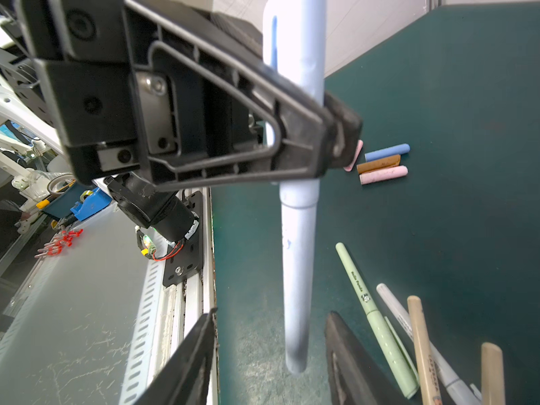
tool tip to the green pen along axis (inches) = 1.6
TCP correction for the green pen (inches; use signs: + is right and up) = +4.0, -4.1
